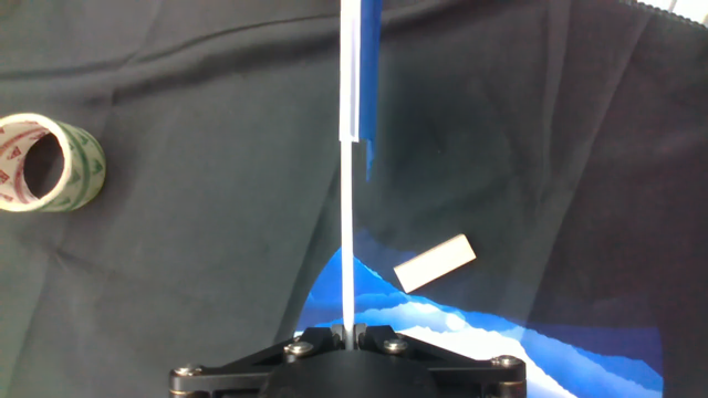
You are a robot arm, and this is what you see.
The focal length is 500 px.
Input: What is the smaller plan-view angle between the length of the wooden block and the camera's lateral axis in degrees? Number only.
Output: 26
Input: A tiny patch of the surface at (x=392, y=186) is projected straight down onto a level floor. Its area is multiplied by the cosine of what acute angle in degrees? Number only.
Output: 0
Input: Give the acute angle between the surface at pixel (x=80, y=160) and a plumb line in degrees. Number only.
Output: 3
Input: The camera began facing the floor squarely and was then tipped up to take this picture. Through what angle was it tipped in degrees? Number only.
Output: 2
